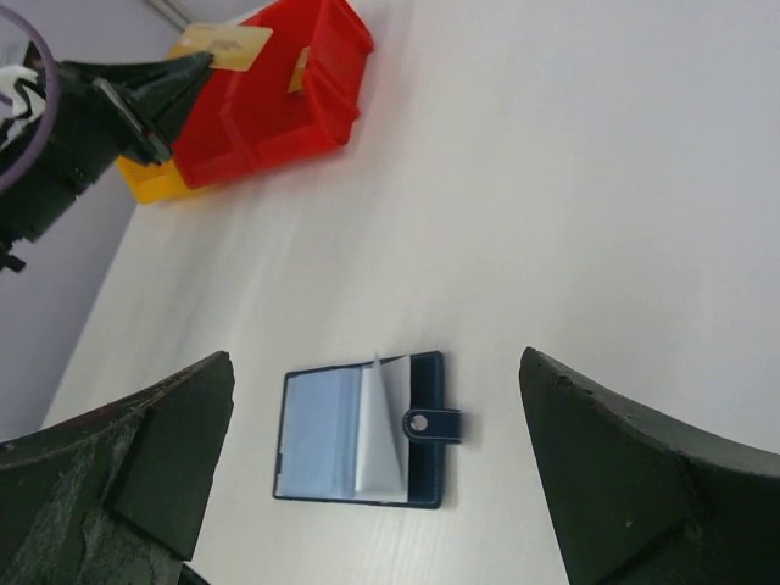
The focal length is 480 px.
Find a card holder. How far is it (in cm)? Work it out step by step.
Position in the image: (367, 429)
Opposite edges: (364, 503), (373, 362)
Span in pixels = sqrt((373 - 364)^2 + (503 - 362)^2) = 141 px
Physical span ≈ 10.1 cm
Depth = focal length * physical span / span in pixels = 480 * 10.1 / 141 = 34.4 cm
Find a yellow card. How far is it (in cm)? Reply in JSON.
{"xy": [237, 45], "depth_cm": 40.7}
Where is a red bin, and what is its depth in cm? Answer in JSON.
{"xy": [250, 124], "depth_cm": 52.0}
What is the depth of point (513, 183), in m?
0.361
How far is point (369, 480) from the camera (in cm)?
33.3
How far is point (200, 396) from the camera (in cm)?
11.9
